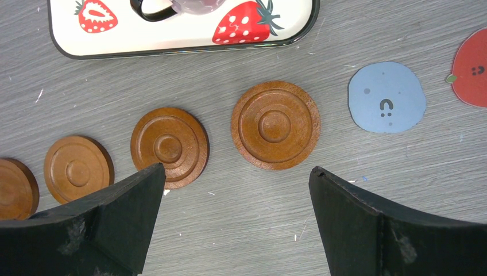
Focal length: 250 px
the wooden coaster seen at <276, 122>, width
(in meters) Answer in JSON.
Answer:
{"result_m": 0.108}
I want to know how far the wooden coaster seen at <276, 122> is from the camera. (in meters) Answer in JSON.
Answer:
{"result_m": 0.308}
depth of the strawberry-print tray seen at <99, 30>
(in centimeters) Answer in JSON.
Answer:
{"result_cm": 33.8}
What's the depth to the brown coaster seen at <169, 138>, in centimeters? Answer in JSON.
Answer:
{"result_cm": 33.1}
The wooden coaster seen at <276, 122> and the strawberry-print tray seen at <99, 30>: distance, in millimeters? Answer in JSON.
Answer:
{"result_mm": 273}
